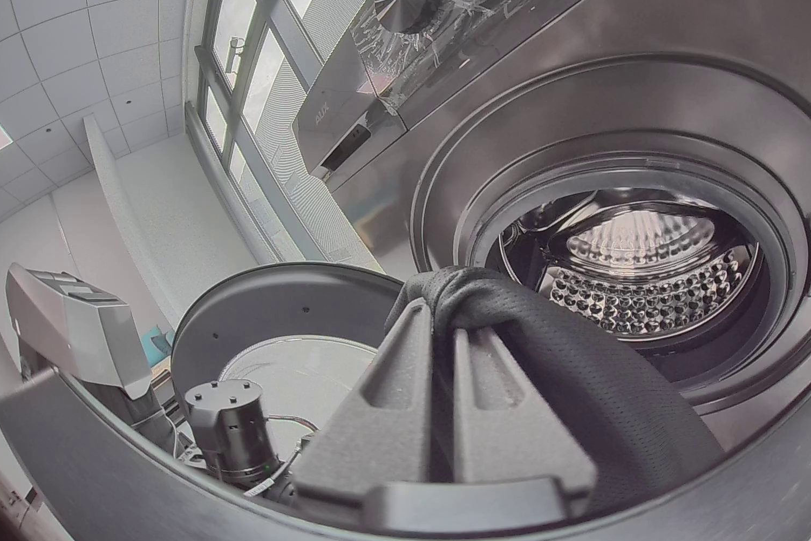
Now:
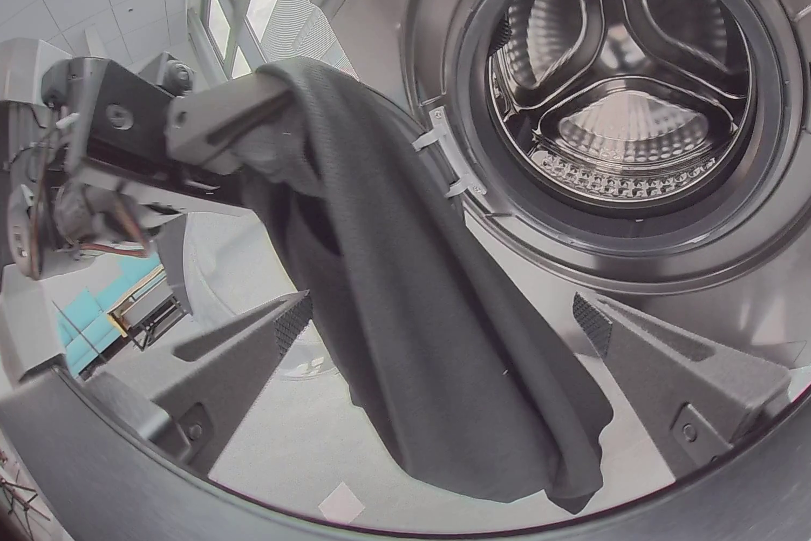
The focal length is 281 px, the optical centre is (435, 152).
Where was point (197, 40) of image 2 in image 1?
[194, 133]
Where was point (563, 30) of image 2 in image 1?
hidden
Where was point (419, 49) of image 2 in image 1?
[430, 239]
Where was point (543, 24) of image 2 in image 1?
hidden
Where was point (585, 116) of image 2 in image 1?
[595, 233]
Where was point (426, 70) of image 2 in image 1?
[439, 256]
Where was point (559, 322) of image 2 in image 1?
hidden
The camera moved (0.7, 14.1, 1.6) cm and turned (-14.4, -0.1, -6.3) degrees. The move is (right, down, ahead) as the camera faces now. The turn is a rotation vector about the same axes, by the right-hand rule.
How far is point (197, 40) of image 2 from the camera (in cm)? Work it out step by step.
Same point in image 1: (194, 133)
Lens distortion: too large to triangulate
Depth ≈ 295.5 cm
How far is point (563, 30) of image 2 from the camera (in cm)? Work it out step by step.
Same point in image 1: hidden, so can't triangulate
Depth ≈ 46.7 cm
